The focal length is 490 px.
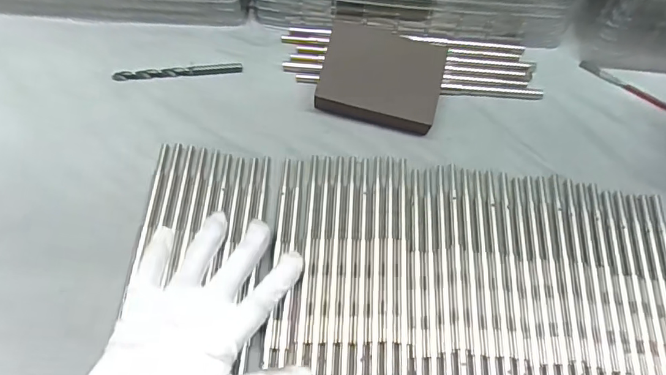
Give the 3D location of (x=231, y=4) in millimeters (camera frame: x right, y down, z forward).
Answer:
(-87, -157, 420)

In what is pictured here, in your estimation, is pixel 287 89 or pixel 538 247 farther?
pixel 287 89

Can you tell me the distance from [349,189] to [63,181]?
214mm

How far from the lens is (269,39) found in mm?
433

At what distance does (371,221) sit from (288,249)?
6.6 cm

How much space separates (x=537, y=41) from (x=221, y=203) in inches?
12.49

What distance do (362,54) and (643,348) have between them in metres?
0.295

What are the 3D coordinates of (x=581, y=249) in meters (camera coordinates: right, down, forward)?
(0.185, 0.046, 0.364)

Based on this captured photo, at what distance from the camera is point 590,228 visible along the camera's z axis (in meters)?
0.373

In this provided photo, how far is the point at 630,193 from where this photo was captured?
0.388 m

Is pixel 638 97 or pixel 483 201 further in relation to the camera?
pixel 638 97

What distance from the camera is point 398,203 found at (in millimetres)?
372

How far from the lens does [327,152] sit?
1.280ft

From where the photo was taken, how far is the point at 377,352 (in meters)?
0.326

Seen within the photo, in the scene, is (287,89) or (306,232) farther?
(287,89)

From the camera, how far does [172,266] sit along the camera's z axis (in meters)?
0.330

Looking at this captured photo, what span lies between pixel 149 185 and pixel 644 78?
450 millimetres

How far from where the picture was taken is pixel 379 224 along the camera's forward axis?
0.364m

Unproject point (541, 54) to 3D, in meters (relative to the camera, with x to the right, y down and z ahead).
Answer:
(0.189, -0.120, 0.441)

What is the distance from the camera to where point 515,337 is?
0.335 meters

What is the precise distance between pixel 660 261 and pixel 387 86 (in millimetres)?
244
